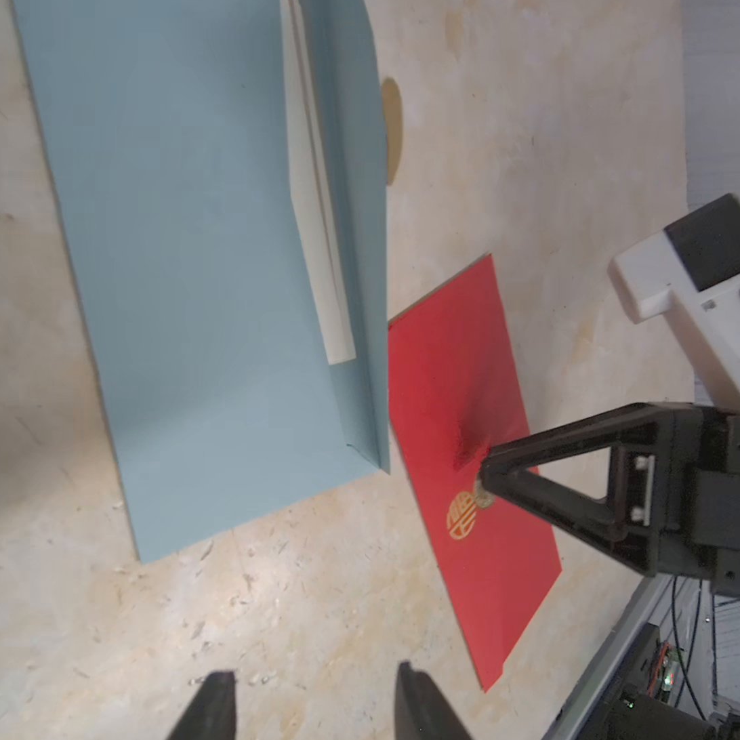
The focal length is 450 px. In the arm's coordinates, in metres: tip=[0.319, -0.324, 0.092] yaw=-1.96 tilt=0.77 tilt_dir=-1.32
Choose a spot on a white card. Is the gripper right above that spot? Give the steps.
White card: at (314, 207)
Where the gripper would land: (169, 579)
Gap right in the picture ≈ 0.059 m
Gap up in the picture ≈ 0.128 m
Picture right, in the arm's axes = (cos(yaw), sin(yaw)) = (cos(-1.96), sin(-1.96)) = (-0.379, -0.925)
Picture up, in the arm's axes = (-sin(yaw), cos(yaw)) = (0.925, -0.379)
Move = gap right × picture right + gap up × picture up = 0.059 × (-0.379, -0.925) + 0.128 × (0.925, -0.379) = (0.096, -0.103) m
Goal = tip + move = (0.319, -0.324) + (0.096, -0.103) = (0.415, -0.427) m
Length of the move = √(0.096² + (-0.103)²) = 0.141 m
Lined up (within 0.02 m)? 0.141 ≥ 0.02, so no
